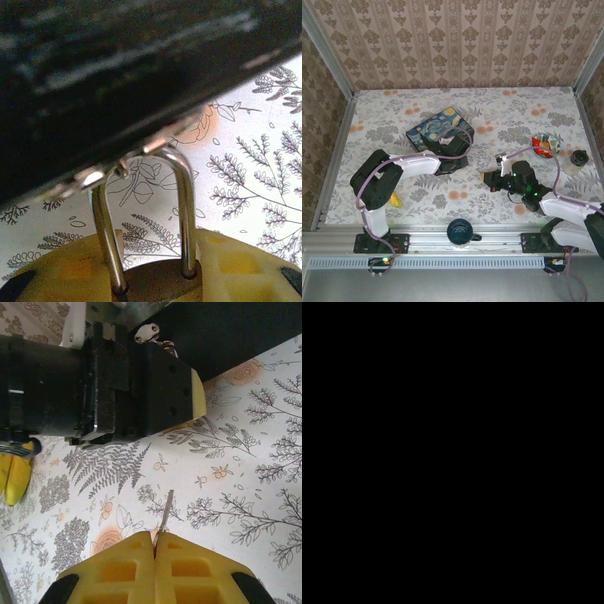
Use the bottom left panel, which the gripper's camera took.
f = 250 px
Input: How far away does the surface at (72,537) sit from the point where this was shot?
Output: It's roughly 26.4 centimeters from the lens.
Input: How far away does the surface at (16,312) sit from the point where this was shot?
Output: It's roughly 61.6 centimeters from the lens.
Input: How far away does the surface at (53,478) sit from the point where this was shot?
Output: It's roughly 34.3 centimeters from the lens.
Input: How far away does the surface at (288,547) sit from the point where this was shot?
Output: It's roughly 14.3 centimeters from the lens.
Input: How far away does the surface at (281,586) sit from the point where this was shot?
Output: It's roughly 13.7 centimeters from the lens.
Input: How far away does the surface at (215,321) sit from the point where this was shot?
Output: It's roughly 19.0 centimeters from the lens.
